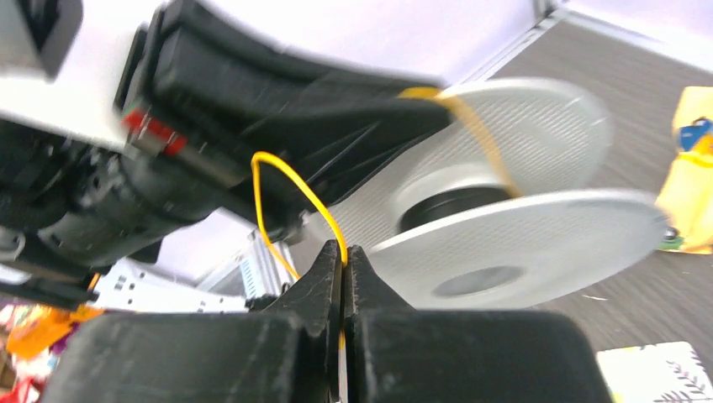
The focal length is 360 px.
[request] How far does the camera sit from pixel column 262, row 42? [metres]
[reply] 0.15 m
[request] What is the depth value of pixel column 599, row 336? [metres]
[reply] 0.42 m
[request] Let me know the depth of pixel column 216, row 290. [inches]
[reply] 33 in
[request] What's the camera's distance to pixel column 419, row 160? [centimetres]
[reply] 19 cm
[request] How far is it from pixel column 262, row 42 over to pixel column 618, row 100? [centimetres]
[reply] 60 cm
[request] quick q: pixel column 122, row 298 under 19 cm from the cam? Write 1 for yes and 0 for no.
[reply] 0
